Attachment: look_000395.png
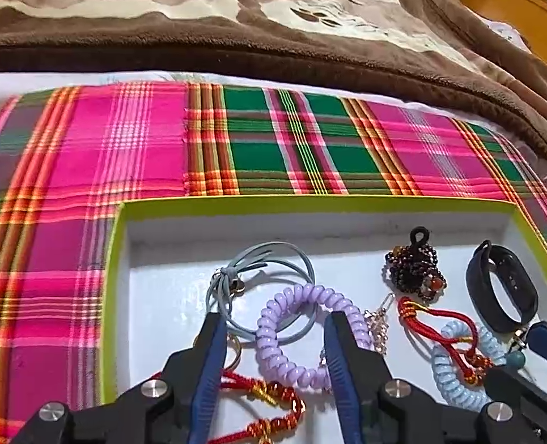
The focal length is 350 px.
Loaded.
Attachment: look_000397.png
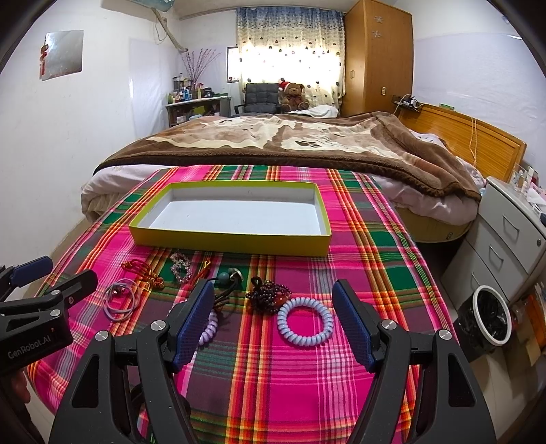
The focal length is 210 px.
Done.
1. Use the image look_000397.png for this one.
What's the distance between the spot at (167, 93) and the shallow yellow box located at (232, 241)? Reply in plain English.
Looks like 267.7 centimetres.
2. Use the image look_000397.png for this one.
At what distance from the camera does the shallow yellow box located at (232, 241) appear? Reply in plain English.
Roughly 24.6 centimetres from the viewpoint.
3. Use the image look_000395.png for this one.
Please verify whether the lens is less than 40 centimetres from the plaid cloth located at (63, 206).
yes
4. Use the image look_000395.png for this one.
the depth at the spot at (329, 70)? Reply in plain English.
That's 42.1 centimetres.
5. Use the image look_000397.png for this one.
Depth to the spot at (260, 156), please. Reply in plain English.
It's 61.8 centimetres away.
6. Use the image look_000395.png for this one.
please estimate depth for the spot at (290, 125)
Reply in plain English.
27.3 centimetres from the camera.
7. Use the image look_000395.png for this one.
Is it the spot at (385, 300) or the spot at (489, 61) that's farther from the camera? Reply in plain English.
The spot at (489, 61) sits farther back.
